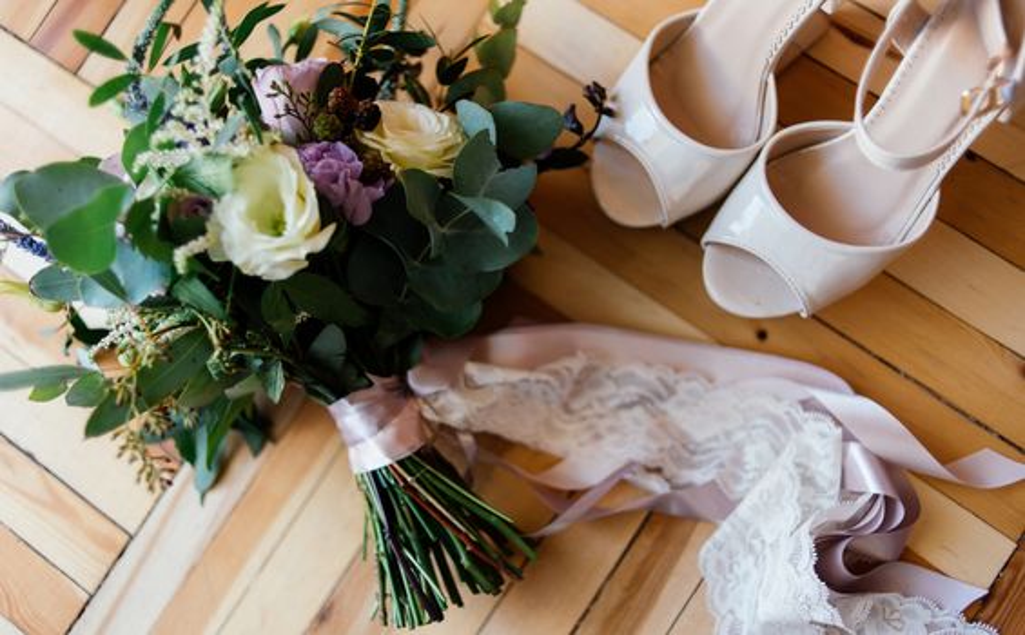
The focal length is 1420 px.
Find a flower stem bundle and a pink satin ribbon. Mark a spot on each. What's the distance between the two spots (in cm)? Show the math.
Flower stem bundle: pixel (434, 539), depth ≈ 87.7 cm
Pink satin ribbon: pixel (708, 499), depth ≈ 93.0 cm
Difference across the image ≈ 17.8 cm
Depth difference = 93.0 − 87.7 = 5.3 cm
Straight-line distance = √(difference across the image² + depth difference²) = √(17.8² + 5.3²) = 18.6 cm
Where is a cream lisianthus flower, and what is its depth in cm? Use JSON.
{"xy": [269, 216], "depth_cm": 67.9}
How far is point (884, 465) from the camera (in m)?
0.898
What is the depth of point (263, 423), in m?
0.965
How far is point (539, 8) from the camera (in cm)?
98.4
